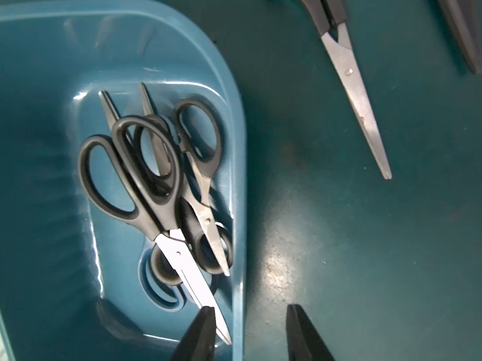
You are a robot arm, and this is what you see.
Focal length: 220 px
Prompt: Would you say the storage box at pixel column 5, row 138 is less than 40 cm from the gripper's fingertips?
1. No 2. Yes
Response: 2.

